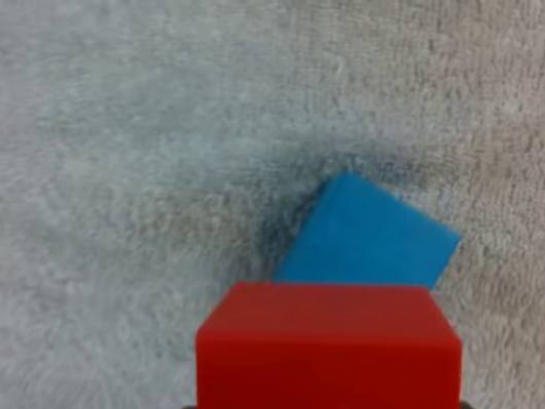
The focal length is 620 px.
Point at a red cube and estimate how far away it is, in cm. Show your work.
Location: (328, 383)
Edge pixels: (198, 387), (459, 387)
Size in the image = 459 − 198 = 261 px
Actual size ≈ 3.7 cm
Distance = focal length × actual size ÷ size in the image = 620 × 3.7 ÷ 261 = 8.8 cm
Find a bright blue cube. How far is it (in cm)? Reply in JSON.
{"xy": [363, 236], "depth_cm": 18.3}
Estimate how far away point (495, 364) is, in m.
0.23
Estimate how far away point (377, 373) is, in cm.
8.8
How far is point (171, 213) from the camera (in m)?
0.22
